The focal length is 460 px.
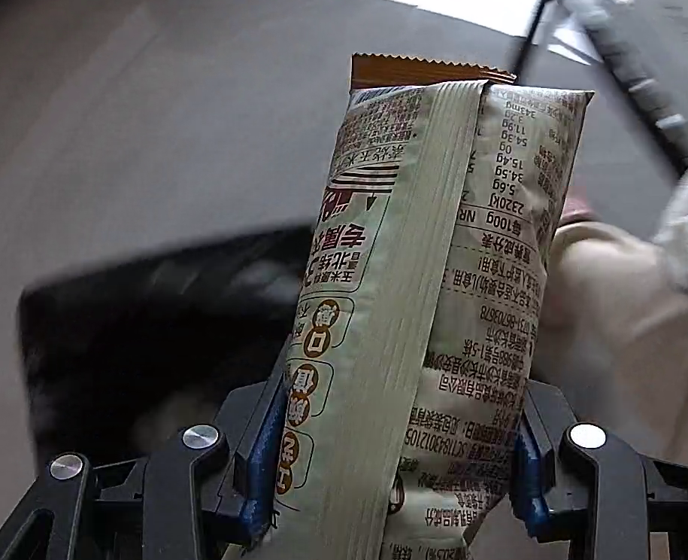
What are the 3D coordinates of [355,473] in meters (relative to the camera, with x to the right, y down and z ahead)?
(0.001, 0.032, 0.072)

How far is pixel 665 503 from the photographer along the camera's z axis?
2.28 inches

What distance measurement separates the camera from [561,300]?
538mm

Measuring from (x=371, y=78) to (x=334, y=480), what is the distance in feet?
0.361

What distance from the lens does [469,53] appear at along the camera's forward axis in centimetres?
82.8

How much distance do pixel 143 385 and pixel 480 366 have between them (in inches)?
18.59

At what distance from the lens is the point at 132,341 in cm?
44.2

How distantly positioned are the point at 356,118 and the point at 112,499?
9.9 centimetres

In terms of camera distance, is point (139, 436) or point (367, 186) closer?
point (367, 186)

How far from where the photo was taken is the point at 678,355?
30.2 centimetres

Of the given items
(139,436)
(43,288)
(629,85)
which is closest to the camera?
(629,85)

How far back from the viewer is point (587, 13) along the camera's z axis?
249mm

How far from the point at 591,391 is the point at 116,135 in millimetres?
871

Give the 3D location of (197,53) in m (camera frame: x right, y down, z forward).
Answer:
(-0.305, -0.442, 0.818)

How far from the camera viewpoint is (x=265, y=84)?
0.778 metres

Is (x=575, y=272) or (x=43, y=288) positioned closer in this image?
(x=43, y=288)

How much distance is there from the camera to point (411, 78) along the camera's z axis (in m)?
0.123

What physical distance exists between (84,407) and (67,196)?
17.14 inches

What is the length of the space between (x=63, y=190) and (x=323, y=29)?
23.24 inches

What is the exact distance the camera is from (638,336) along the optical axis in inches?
13.62

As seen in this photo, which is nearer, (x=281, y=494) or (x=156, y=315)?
(x=281, y=494)

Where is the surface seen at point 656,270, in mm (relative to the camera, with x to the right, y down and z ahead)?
(294, -5, 367)

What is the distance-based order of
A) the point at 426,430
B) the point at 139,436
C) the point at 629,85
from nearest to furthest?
1. the point at 426,430
2. the point at 629,85
3. the point at 139,436
